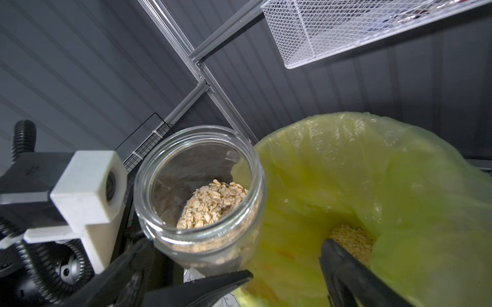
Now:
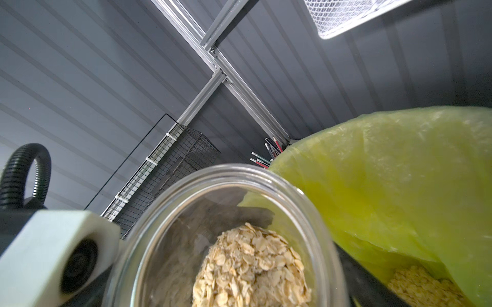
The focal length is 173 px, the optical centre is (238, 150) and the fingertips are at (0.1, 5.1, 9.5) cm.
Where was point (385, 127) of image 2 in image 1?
[321, 124]
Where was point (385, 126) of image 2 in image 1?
[321, 123]
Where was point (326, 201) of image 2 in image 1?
[288, 176]
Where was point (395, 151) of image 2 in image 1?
[329, 139]
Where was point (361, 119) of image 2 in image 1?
[308, 119]
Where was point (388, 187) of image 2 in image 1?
[324, 163]
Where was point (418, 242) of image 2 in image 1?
[342, 200]
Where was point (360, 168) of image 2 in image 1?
[308, 150]
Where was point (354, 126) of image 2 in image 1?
[304, 123]
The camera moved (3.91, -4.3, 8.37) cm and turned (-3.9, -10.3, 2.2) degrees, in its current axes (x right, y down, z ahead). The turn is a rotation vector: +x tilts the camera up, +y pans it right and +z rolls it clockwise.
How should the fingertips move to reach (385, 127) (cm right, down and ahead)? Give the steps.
In image 1: (321, 124)
Lens distortion: small
Without the rotation = (321, 124) rotated by (3.9, 10.3, -2.2) degrees = (363, 104)
Disparity in y = 104 - 127 = -23 px
Pixels from centre = 104 - 150 = -46 px
Depth = (focal length × move down - pixels from centre × move ahead) / disparity = (173 × (-4.3) - (-46) × 8.37) / (-23) = (-743.9 - (-385.02)) / (-23) = -358.88 / (-23) = 15.6 cm
Right of the camera ≈ 13.4 cm
Down from the camera ≈ -1.9 cm
Offset = (right, down, depth) - fingertips = (13.4, -1.9, 15.6) - (0.1, 5.1, 9.5) = (13.3, -7.0, 6.1) cm
Between the fingers? no
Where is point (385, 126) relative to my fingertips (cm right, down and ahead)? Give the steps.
In image 1: (321, 123)
Lens distortion: small
Without the rotation = (321, 123) rotated by (3.9, 10.3, -2.2) degrees = (363, 103)
Disparity in y = 103 - 126 = -23 px
Pixels from centre = 103 - 150 = -47 px
Depth = (focal length × move down - pixels from centre × move ahead) / disparity = (173 × (-4.3) - (-47) × 8.37) / (-23) = (-743.9 - (-393.39)) / (-23) = -350.51 / (-23) = 15.2 cm
Right of the camera ≈ 13.0 cm
Down from the camera ≈ -2.0 cm
Offset = (right, down, depth) - fingertips = (13.0, -2.0, 15.2) - (0.1, 5.1, 9.5) = (12.9, -7.1, 5.7) cm
Between the fingers? no
